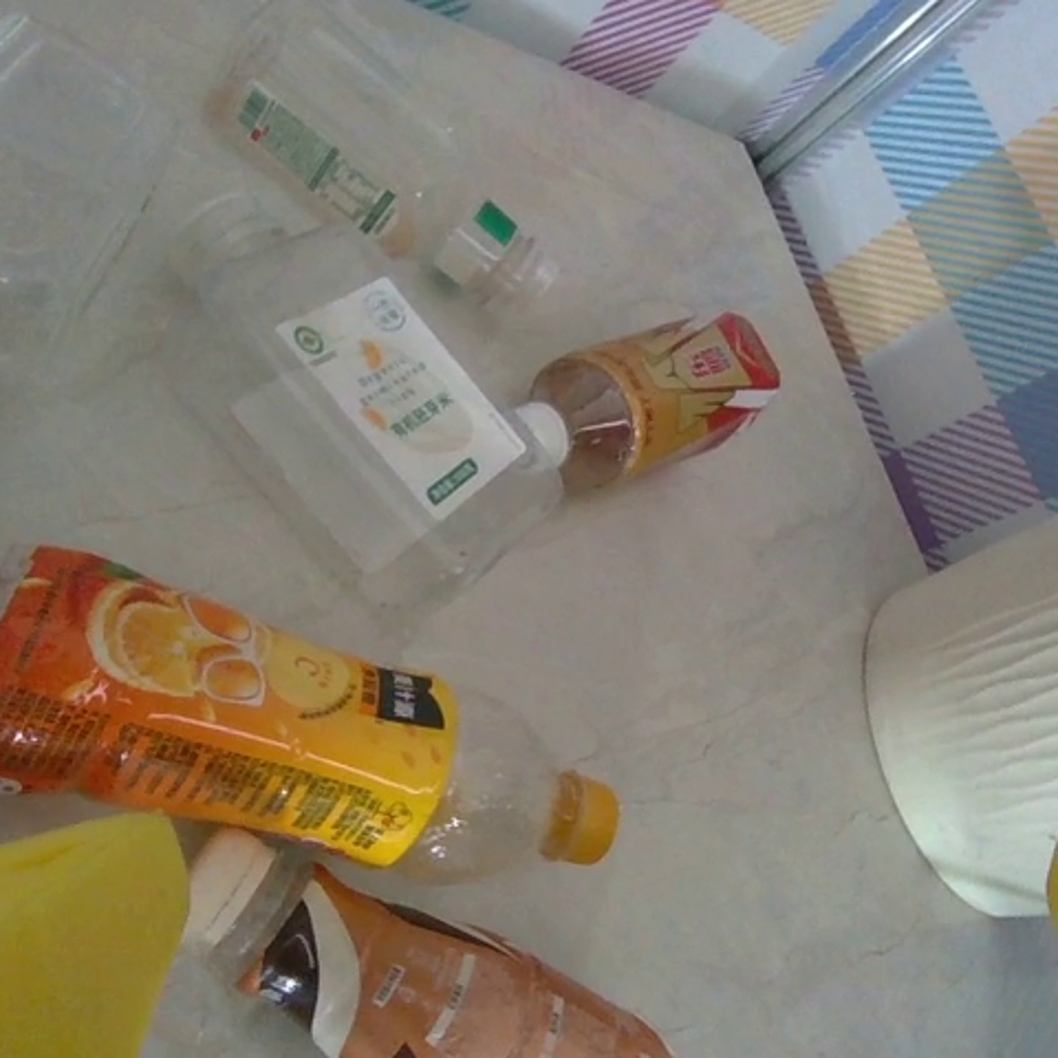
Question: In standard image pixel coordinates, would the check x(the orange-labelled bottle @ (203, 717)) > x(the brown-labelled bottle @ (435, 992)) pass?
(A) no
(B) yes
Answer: (A)

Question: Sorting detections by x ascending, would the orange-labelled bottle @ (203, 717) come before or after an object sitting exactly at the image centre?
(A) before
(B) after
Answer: (A)

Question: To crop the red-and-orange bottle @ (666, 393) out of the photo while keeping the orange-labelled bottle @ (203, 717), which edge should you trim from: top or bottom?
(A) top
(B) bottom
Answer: (A)

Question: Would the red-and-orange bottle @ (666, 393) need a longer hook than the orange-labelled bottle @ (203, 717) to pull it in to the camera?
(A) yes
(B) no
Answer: (A)

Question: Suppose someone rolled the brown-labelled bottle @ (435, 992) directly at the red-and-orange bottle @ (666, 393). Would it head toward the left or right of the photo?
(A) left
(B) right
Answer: (B)

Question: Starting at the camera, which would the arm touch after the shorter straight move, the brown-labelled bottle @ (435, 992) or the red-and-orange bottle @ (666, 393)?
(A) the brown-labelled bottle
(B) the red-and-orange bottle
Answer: (A)

